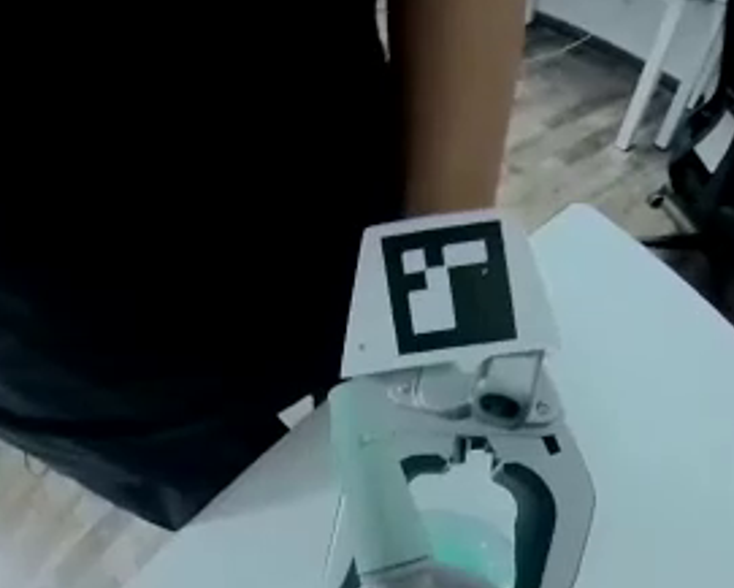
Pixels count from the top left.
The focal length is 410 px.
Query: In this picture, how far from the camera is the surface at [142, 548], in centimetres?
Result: It's roughly 104.9 centimetres from the lens.
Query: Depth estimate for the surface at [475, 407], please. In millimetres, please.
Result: Depth: 162 millimetres.
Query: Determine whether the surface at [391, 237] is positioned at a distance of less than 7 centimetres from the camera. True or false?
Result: false
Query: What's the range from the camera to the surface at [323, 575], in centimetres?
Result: 30.9 centimetres or so.
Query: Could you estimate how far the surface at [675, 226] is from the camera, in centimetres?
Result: 143.3 centimetres or so.
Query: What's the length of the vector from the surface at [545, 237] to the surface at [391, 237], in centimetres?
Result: ~39.3 centimetres
